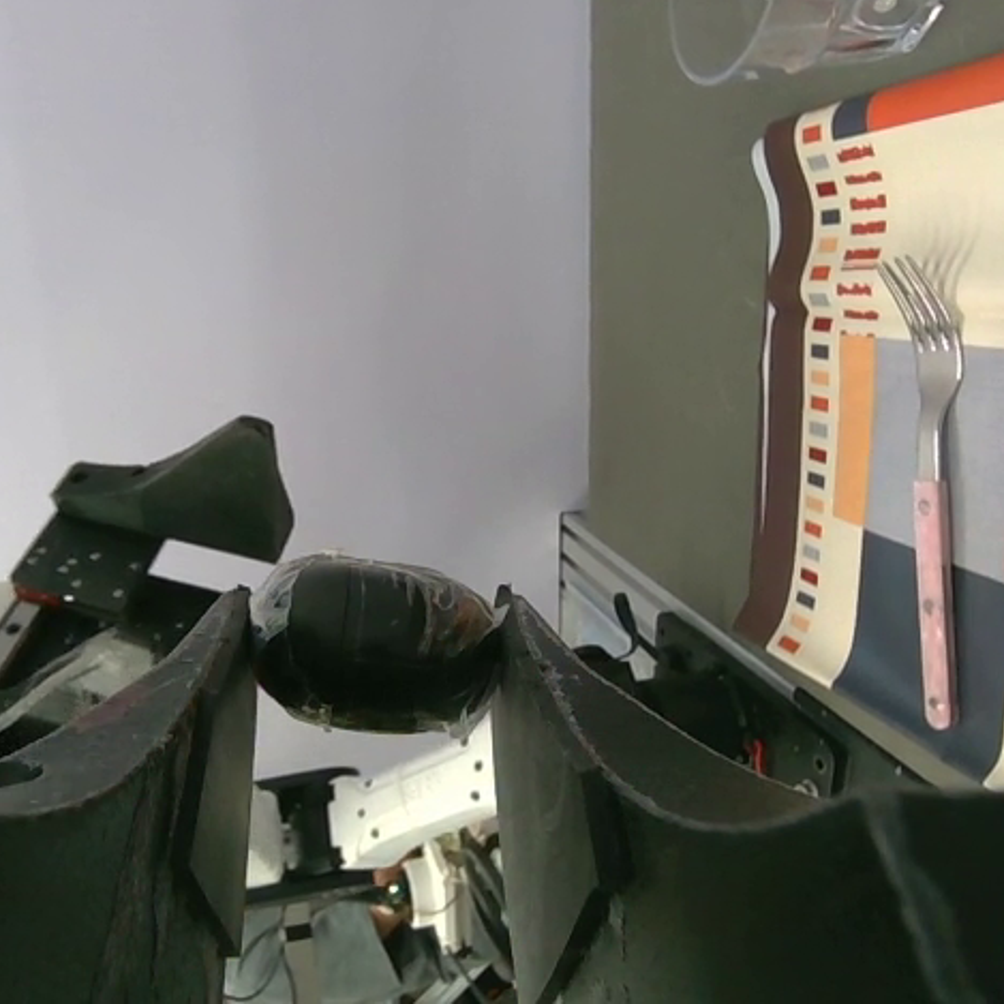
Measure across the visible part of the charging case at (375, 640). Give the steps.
Physical span ≈ 2.5 cm
Edges: (367, 730), (383, 564)
Span in pixels = √((383 - 367)² + (730 - 564)²) = 167 px
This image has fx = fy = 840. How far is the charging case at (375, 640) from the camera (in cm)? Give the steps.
Depth = focal length · physical span / span in pixels = 840 · 2.5 / 167 = 12.6 cm
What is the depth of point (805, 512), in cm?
47.1
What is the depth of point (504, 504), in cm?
81.7
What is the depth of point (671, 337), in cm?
59.8
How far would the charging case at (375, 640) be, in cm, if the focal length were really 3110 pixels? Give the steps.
Depth = focal length · physical span / span in pixels = 3110 · 2.5 / 167 = 46.6 cm
